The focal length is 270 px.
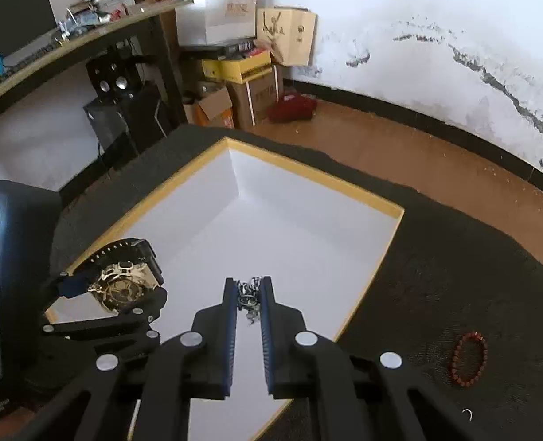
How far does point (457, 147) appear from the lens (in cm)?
122.9

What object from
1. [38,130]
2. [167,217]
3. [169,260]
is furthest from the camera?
[38,130]

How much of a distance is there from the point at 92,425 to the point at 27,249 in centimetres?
7.5

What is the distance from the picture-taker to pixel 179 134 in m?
0.58

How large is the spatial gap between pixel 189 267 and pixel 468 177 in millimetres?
1353

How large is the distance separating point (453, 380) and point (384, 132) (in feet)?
4.43

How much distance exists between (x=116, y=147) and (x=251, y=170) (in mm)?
1034

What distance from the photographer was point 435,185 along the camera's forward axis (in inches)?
41.71

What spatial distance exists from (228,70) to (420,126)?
3.543ft

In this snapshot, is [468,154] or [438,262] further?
[468,154]

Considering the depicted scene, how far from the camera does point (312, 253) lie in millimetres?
350

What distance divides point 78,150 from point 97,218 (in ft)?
3.23

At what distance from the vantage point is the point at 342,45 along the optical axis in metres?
1.25

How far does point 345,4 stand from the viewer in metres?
1.05

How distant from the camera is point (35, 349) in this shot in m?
0.08

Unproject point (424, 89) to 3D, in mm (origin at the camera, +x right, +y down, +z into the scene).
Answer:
(833, -690, 1164)

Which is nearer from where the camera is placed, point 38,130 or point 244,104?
point 38,130

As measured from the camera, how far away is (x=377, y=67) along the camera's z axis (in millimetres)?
1236

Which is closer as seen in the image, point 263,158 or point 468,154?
point 263,158

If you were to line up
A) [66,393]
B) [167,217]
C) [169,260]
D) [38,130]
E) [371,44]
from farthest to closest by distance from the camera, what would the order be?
1. [371,44]
2. [38,130]
3. [169,260]
4. [167,217]
5. [66,393]

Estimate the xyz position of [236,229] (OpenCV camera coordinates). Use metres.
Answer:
(-0.050, 0.013, 0.384)

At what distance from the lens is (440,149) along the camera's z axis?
1.22m

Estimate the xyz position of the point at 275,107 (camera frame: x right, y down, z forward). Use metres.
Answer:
(0.028, -0.631, 1.429)
